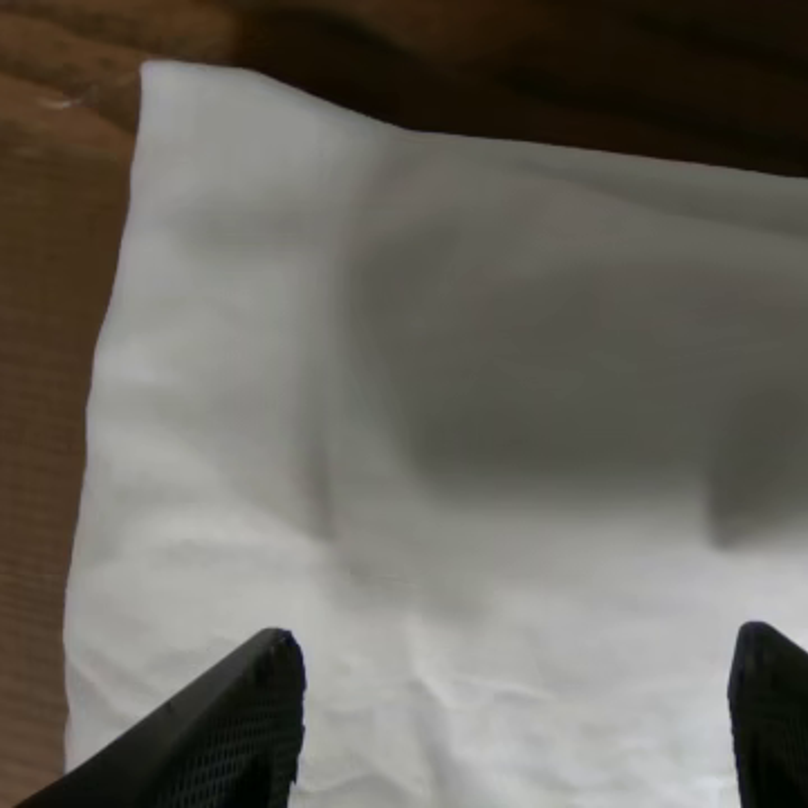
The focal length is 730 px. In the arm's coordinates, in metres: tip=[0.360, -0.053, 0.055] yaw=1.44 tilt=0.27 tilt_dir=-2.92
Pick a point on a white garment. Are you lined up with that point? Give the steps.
White garment: pixel (551, 407)
Spot straight below the gripper: (514, 553)
Error right in the picture ≈ 0.006 m
Error up in the picture ≈ 0.026 m
Picture right, in the arm's axes = (cos(yaw), sin(yaw)) = (cos(1.44), sin(1.44)) = (0.130, 0.991)
Picture up, in the arm's axes = (-sin(yaw), cos(yaw)) = (-0.991, 0.130)
Move = error right × picture right + error up × picture up = 0.006 × (0.130, 0.991) + 0.026 × (-0.991, 0.130) = (-0.025, 0.009) m
Goal = tip + move = (0.360, -0.053) + (-0.025, 0.009) = (0.335, -0.044) m
Distance to move = √((-0.025)² + 0.009²) = 0.027 m
Lined up (within 0.02 m)? 0.027 ≥ 0.02, so no
